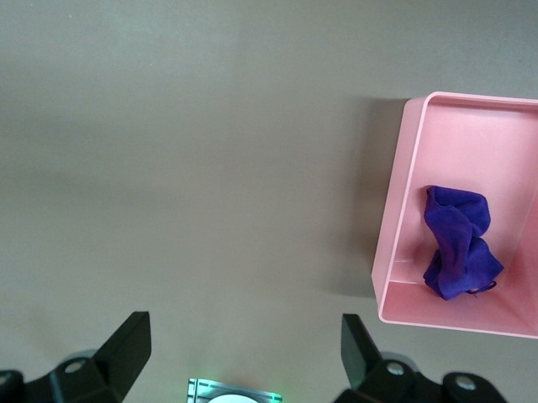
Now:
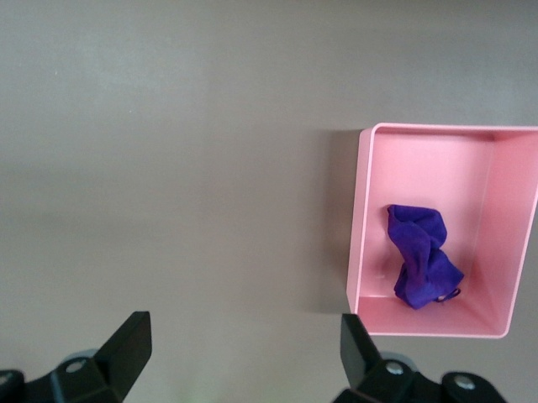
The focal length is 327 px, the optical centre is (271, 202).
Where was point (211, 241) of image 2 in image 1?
[231, 212]
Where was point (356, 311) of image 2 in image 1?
[384, 296]
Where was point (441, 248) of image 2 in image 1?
[482, 236]
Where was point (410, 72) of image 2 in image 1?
[473, 33]
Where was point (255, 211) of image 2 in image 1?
[281, 183]
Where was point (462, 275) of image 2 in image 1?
[502, 268]
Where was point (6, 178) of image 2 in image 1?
[18, 131]
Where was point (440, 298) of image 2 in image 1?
[473, 290]
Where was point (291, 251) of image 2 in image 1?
[316, 228]
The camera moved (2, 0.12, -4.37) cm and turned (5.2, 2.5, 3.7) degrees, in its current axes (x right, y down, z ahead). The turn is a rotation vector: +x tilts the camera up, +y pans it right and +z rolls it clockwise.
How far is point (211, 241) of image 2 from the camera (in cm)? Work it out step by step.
Match in image 1: (231, 212)
Lens distortion: small
Without the rotation = (231, 212) rotated by (-5.2, -2.5, -3.7) degrees = (218, 245)
Disparity in x = 218 − 211 = 7 px, too small to triangulate
Depth by eye ≈ 57.5 cm
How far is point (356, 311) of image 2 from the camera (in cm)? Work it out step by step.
Match in image 1: (384, 296)
Lens distortion: small
Without the rotation = (384, 296) rotated by (-5.2, -2.5, -3.7) degrees = (378, 320)
Disparity in x = 378 − 356 = 22 px
Pixels from centre = 378 − 271 = 107 px
Depth = (focal length × move right − pixels from centre × move ahead) ÷ disparity = (327 × 2 − 107 × (-4.37)) ÷ 22 = (654 − (-467.59)) ÷ 22 = 1121.59 ÷ 22 = 51.0 cm
